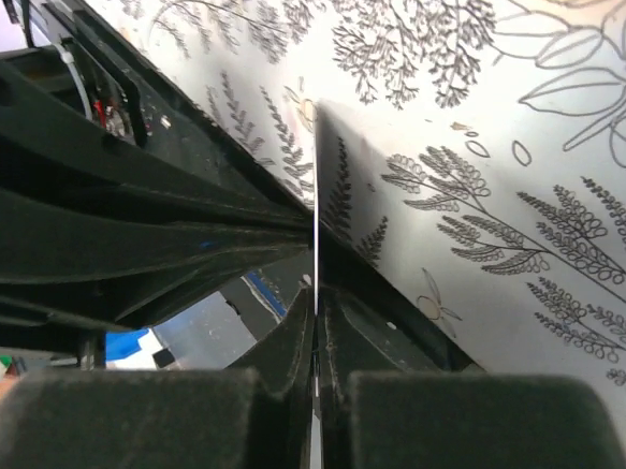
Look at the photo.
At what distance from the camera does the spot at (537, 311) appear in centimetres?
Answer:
9.8 centimetres
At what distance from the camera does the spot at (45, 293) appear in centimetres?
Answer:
12.2 centimetres
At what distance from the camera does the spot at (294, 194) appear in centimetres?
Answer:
16.6 centimetres
